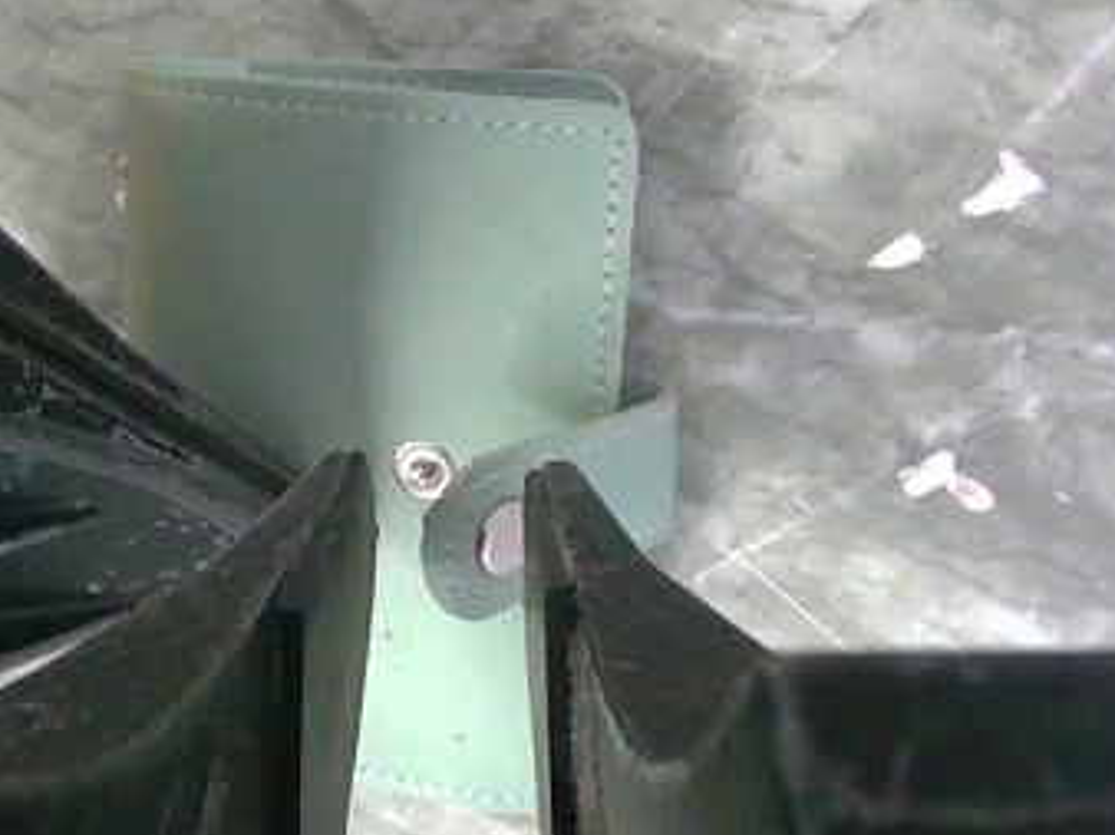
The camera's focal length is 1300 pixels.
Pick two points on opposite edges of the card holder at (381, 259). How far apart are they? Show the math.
True span ≈ 10.6 cm
Edge pixels: (400, 70), (400, 787)
Span in the image = 787 - 70 = 717 px
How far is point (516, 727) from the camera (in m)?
0.189
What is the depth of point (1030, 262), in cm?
17.3
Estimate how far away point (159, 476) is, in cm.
15.4
